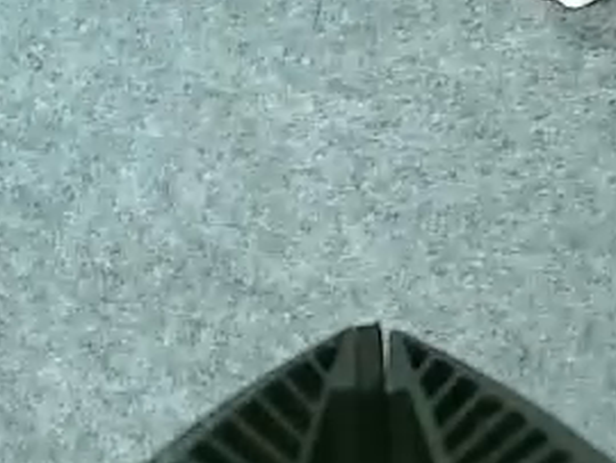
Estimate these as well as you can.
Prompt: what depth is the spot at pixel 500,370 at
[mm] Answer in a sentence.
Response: I'd say 260 millimeters.

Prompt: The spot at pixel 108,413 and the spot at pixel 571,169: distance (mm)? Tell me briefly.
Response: Roughly 151 millimeters in a straight line.

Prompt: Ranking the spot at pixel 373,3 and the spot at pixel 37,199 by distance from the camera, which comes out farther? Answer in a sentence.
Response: The spot at pixel 37,199 lies farther out.

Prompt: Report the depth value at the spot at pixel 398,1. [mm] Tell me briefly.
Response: Depth: 276 millimeters.

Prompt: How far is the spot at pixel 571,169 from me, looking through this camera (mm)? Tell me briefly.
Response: Estimated at 253 millimeters.

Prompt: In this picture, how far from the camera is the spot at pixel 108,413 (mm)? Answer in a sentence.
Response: The depth is 310 millimeters.

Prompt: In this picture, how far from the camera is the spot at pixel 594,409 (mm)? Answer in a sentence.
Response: I'd say 249 millimeters.

